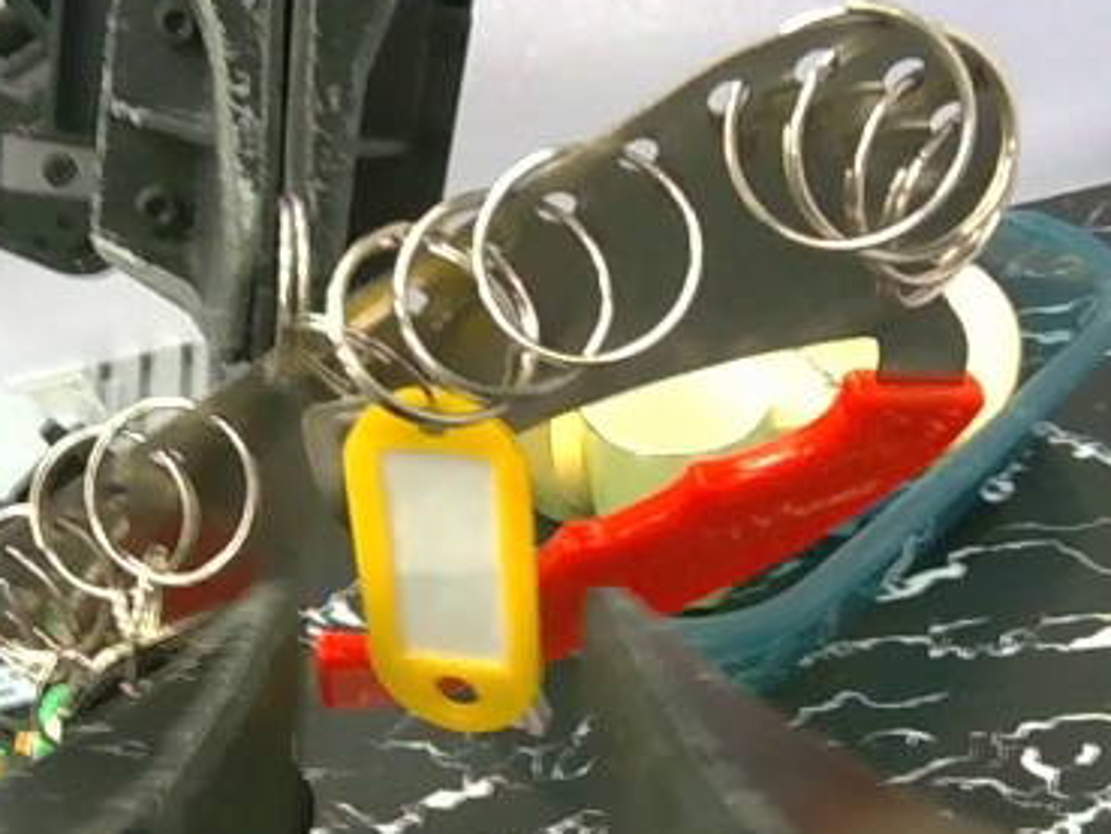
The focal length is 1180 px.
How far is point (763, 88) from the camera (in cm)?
13.4
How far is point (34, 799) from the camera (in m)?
0.08
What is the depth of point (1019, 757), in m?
0.48
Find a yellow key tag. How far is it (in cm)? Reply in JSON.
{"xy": [438, 501], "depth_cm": 13.3}
